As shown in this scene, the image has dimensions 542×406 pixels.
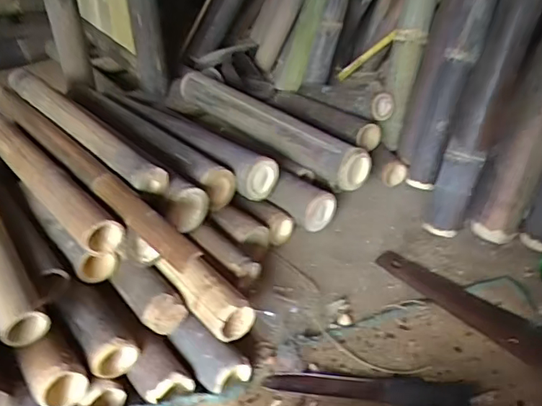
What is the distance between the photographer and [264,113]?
40.34 inches

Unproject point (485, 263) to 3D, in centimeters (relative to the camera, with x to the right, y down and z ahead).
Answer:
(35.1, 9.8, 82.3)

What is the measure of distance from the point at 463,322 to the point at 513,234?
21.1 centimetres

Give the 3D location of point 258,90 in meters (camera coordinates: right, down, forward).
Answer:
(-0.035, -0.314, 1.414)

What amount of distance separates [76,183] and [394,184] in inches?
23.34

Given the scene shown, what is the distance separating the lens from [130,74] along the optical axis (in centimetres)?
129.9

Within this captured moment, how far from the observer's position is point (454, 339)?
699 mm

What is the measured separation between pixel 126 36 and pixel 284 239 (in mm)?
774

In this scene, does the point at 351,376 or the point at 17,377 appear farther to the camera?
the point at 351,376

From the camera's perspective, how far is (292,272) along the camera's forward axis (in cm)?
82.0

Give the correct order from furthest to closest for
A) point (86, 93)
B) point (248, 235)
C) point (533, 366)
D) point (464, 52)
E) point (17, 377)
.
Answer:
point (86, 93)
point (464, 52)
point (248, 235)
point (533, 366)
point (17, 377)

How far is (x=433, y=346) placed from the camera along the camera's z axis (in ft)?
2.275

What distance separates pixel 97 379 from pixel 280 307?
28.3 centimetres

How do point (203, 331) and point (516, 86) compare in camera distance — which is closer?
point (203, 331)

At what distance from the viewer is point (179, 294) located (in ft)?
2.199

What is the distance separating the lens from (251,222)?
2.694 feet

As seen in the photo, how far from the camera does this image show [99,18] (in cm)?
142.9

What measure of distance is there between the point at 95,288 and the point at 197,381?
186 millimetres

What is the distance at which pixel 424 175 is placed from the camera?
96.3 cm

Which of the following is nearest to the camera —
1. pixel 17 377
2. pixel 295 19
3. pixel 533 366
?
pixel 17 377

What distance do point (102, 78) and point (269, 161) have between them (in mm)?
658

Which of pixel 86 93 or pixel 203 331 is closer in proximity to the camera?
pixel 203 331

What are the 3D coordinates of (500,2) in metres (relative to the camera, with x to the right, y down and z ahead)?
(0.364, -0.319, 0.801)
